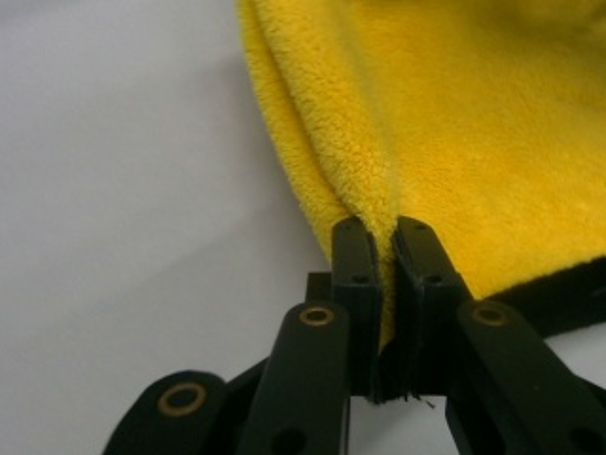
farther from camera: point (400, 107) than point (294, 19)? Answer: Yes
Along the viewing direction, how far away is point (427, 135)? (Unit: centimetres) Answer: About 14.7 centimetres
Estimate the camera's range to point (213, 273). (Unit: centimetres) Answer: About 13.0 centimetres
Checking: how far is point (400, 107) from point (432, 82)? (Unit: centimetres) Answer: About 2.2 centimetres
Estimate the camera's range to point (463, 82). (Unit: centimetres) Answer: About 16.1 centimetres
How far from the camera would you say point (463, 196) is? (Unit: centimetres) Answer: About 13.5 centimetres
